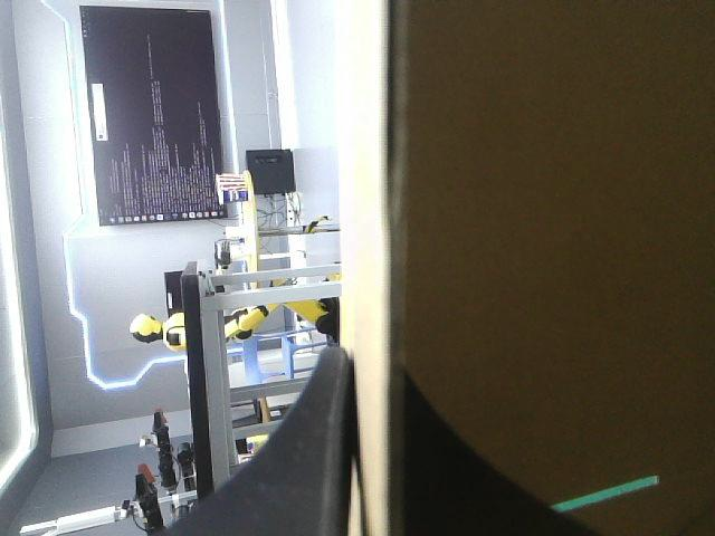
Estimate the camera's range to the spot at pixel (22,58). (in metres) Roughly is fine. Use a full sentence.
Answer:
The image puts the spot at pixel (22,58) at a depth of 6.0 meters.
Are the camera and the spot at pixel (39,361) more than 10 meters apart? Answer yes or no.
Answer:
No.
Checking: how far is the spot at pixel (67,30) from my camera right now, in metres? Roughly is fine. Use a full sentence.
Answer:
The image puts the spot at pixel (67,30) at a depth of 6.0 meters.
